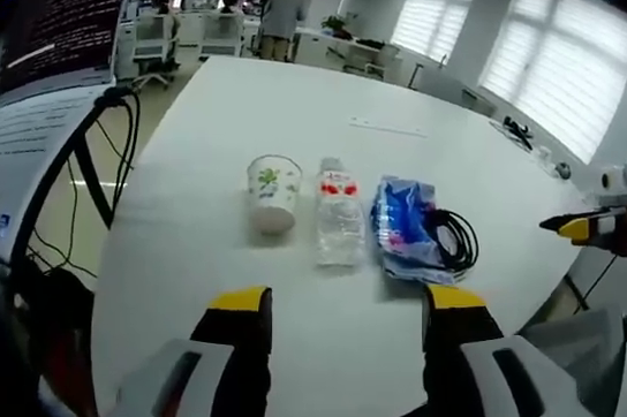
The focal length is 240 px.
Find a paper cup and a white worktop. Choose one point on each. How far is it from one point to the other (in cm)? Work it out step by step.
Paper cup: at (274, 192), depth ≈ 26.4 cm
White worktop: at (316, 103), depth ≈ 67.4 cm
Gap across the image ≈ 23.8 cm
Depth gap = 67.4 − 26.4 = 41.0 cm
Distance = √(gap across the image² + depth gap²) = √(23.8² + 41.0²) = 47.4 cm
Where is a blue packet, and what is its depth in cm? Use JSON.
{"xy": [406, 229], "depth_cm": 32.2}
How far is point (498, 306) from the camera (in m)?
0.28
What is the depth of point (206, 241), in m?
0.25
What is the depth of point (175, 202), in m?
0.27
